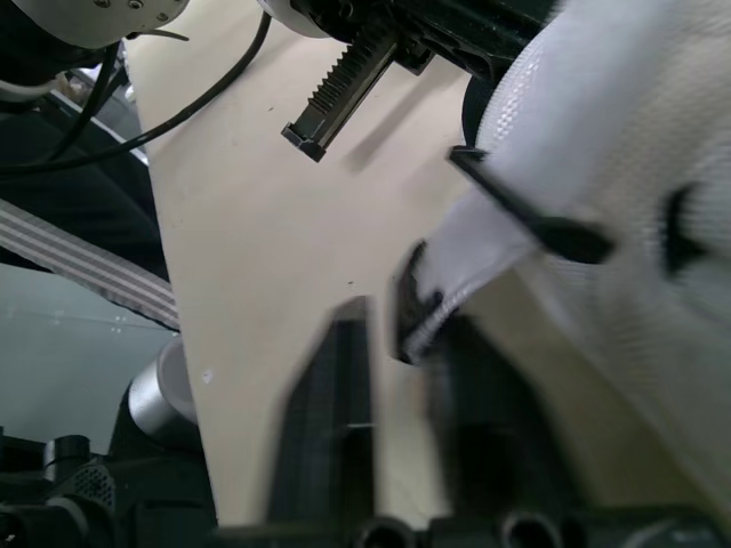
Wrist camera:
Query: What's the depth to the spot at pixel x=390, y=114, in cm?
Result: Looks like 17.3 cm.
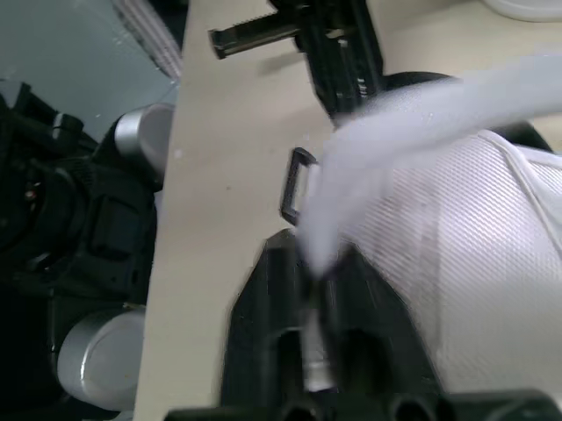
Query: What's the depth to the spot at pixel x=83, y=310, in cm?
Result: Looks like 32.2 cm.
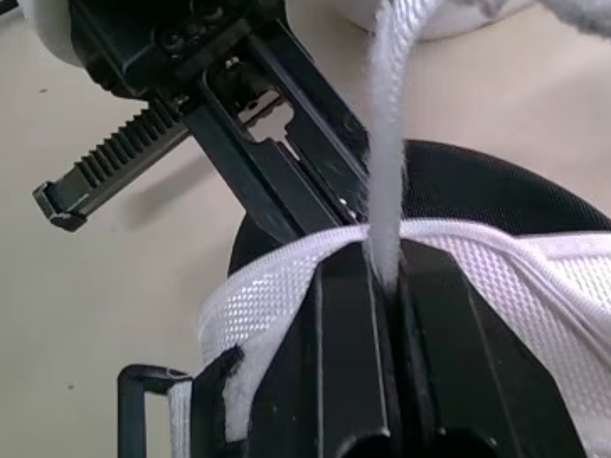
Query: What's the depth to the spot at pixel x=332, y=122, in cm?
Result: Looks like 13.7 cm.
